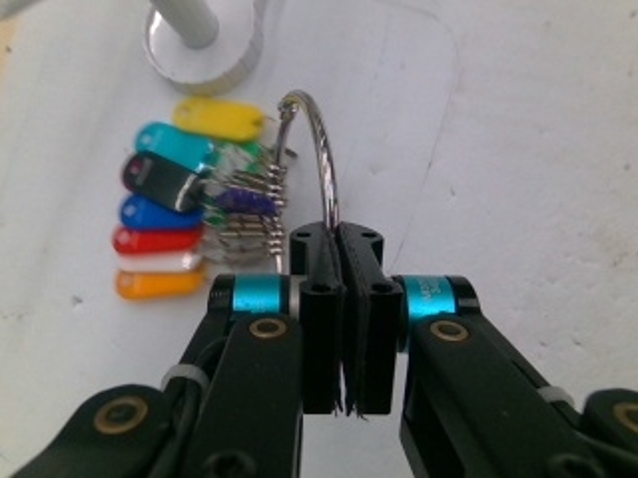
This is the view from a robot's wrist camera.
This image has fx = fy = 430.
[request] Between the spot at pixel (x=435, y=415) and the spot at pixel (x=449, y=152), which is further from where the shot was taken?
[reply] The spot at pixel (x=449, y=152) sits farther back.
[request] Depth to the spot at pixel (x=581, y=162), please. Measure in centimetres. No need to be exact.
[reply] 20 centimetres from the camera.
[request] Find the distance between the spot at pixel (x=529, y=104) and the camera. Measure in centimetres. No need to be exact.
[reply] Looks like 20 centimetres.
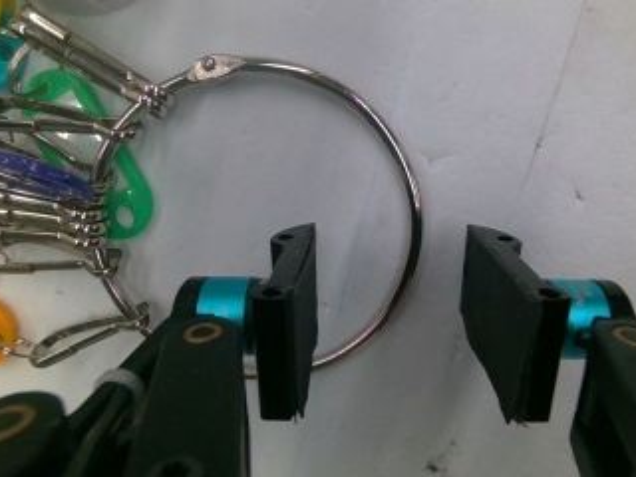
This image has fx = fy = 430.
[request] Between the spot at pixel (x=199, y=287) and the spot at pixel (x=460, y=98), which is further from where the shot was taken?
[reply] The spot at pixel (x=460, y=98) sits farther back.
[request] Depth to the spot at pixel (x=458, y=219), please. Measure in centimetres. No need to be exact.
[reply] 11 centimetres from the camera.
[request] Find the distance between the spot at pixel (x=545, y=207) and the camera. Measure in centimetres. No need to be exact.
[reply] Looks like 10 centimetres.
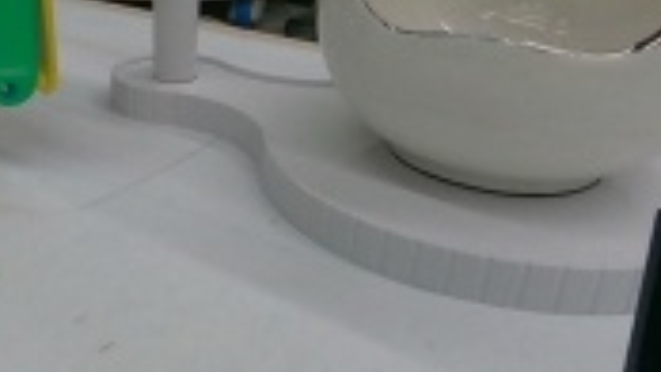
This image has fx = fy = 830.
[request] Between the spot at pixel (x=233, y=5) and the bowl at pixel (x=537, y=1), which is further from where the shot was taken?
[reply] The spot at pixel (x=233, y=5) sits farther back.
[request] Depth to the spot at pixel (x=400, y=354), please. Measure in centimetres. No need to be exact.
[reply] 22 centimetres from the camera.
[request] Find the distance between the spot at pixel (x=233, y=301) and the camera. Measure in centimetres. No need to be exact.
[reply] Looks like 23 centimetres.
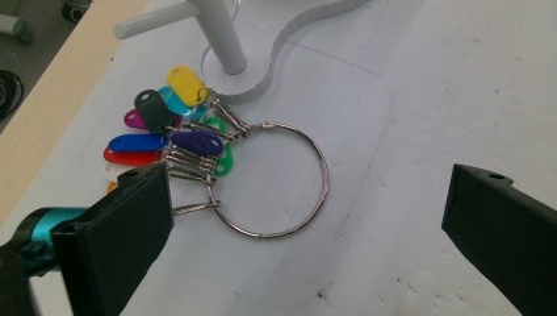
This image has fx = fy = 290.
[request] Between the spot at pixel (x=523, y=238) and the spot at pixel (x=195, y=116), which is further from where the shot was taken?
[reply] The spot at pixel (x=195, y=116) sits farther back.
[request] Depth to the spot at pixel (x=242, y=17), please. Measure in centimetres. No need to be exact.
[reply] 23 centimetres from the camera.
[request] Find the distance between the spot at pixel (x=298, y=70) and the camera. Measure in centimetres. No need to be exact.
[reply] Looks like 23 centimetres.
